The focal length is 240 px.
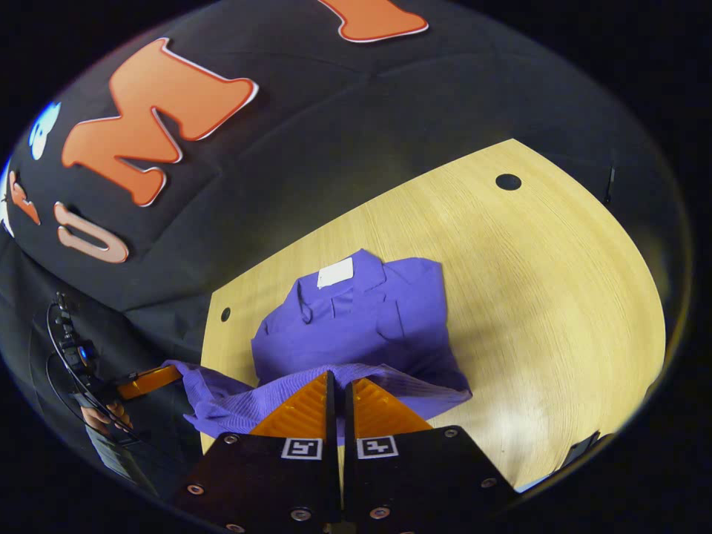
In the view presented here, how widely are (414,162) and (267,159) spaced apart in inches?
12.19

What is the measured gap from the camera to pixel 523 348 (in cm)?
23.9

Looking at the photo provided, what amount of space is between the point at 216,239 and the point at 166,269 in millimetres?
242

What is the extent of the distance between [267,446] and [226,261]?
0.68m

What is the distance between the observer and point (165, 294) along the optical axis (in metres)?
0.69

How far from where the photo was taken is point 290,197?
49.1 cm

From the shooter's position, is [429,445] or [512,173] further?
[512,173]

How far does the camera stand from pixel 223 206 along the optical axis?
1.477 feet

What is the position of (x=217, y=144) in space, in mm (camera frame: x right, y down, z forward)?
(-231, -246, 311)

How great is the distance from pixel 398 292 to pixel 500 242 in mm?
200

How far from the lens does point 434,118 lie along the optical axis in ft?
1.19

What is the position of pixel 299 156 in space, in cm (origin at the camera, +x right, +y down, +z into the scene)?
(-10.1, -23.5, 39.5)

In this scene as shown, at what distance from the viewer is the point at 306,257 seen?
58.8 cm

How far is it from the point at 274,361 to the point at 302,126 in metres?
0.51

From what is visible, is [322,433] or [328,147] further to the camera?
[328,147]

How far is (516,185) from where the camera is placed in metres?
0.38

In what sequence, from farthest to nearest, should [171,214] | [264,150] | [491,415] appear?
[171,214] → [264,150] → [491,415]

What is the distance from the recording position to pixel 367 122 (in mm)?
357

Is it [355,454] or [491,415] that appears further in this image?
[491,415]

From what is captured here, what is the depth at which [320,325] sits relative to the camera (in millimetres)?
429

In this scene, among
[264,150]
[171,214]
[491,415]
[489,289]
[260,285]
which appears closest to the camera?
[491,415]

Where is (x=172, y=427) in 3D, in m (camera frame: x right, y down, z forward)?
(-1.078, 1.115, 0.779)

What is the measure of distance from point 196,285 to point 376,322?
2.219 feet
